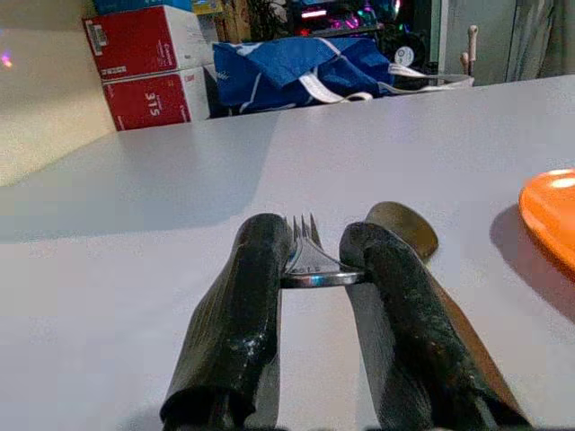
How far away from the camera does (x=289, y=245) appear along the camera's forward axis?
3.67 inches

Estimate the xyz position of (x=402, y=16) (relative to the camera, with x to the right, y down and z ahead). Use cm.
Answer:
(32.4, -55.1, 102.0)

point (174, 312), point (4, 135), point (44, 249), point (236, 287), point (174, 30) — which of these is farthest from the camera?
point (174, 30)

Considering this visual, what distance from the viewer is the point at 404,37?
0.85 metres

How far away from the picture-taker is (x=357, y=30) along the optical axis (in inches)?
34.76

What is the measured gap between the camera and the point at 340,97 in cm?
69.3

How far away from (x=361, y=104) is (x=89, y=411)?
541mm

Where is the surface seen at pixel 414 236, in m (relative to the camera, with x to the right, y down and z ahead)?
(0.073, 0.014, 0.209)

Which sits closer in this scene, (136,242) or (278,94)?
(136,242)

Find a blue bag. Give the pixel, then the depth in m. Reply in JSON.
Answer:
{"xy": [305, 64], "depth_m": 0.706}

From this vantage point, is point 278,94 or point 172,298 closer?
point 172,298

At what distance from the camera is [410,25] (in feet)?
3.33

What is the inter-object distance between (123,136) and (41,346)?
53.9 cm

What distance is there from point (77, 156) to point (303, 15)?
32.19 inches

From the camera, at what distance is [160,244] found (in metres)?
0.26

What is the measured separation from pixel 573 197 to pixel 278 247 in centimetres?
21.5

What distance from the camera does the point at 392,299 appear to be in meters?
0.07

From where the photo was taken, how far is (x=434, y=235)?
21.1cm
